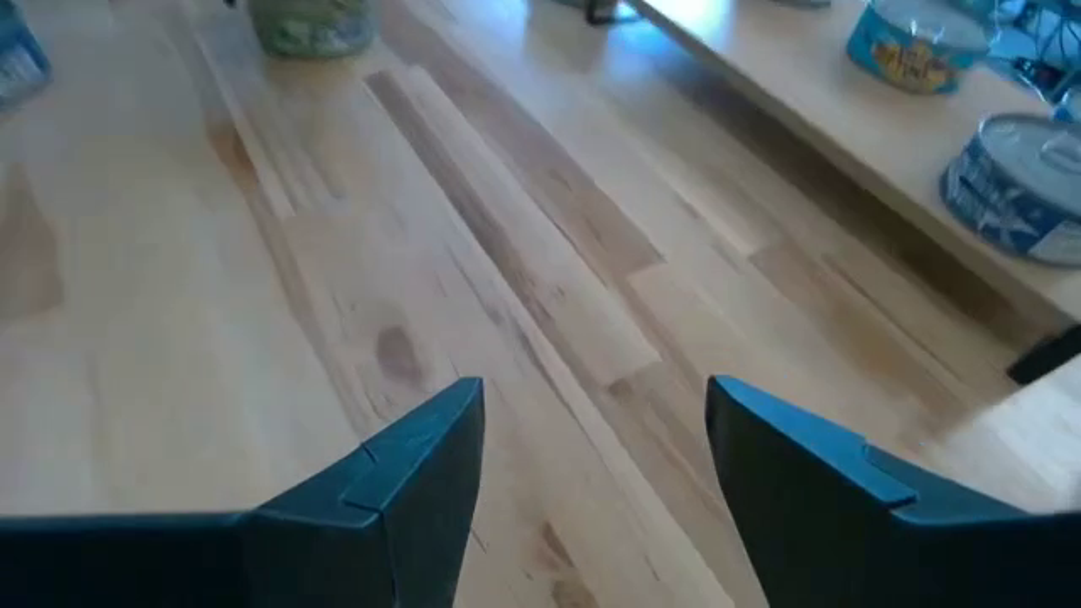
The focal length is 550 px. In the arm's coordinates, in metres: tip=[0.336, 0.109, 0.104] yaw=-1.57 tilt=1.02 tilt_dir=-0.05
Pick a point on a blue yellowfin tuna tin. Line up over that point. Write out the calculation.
Blue yellowfin tuna tin: at (1010, 179)
Spot straight below the gripper: (550, 548)
Gap right in the picture ≈ 0.218 m
Gap up in the picture ≈ 0.158 m
Picture right, in the arm's axes = (cos(yaw), sin(yaw)) = (cos(-1.57), sin(-1.57)) = (0.001, -1.000)
Picture up, in the arm's axes = (-sin(yaw), cos(yaw)) = (1.000, 0.001)
Move = gap right × picture right + gap up × picture up = 0.218 × (0.001, -1.000) + 0.158 × (1.000, 0.001) = (0.158, -0.218) m
Goal = tip + move = (0.336, 0.109) + (0.158, -0.218) = (0.494, -0.109) m
Length of the move = √(0.158² + (-0.218)²) = 0.269 m
Lined up before moving (within 0.02 m)? 0.269 ≥ 0.02, so no
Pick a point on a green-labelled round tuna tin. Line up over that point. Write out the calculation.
Green-labelled round tuna tin: at (306, 27)
Spot straight below the gripper: (550, 548)
Gap right in the picture ≈ -0.168 m
Gap up in the picture ≈ 0.317 m
Picture right, in the arm's axes = (cos(yaw), sin(yaw)) = (cos(-1.57), sin(-1.57)) = (0.001, -1.000)
Picture up, in the arm's axes = (-sin(yaw), cos(yaw)) = (1.000, 0.001)
Move = gap right × picture right + gap up × picture up = -0.168 × (0.001, -1.000) + 0.317 × (1.000, 0.001) = (0.317, 0.168) m
Goal = tip + move = (0.336, 0.109) + (0.317, 0.168) = (0.653, 0.277) m
Length of the move = √(0.317² + 0.168²) = 0.359 m
Lined up before moving (within 0.02 m)? 0.359 ≥ 0.02, so no
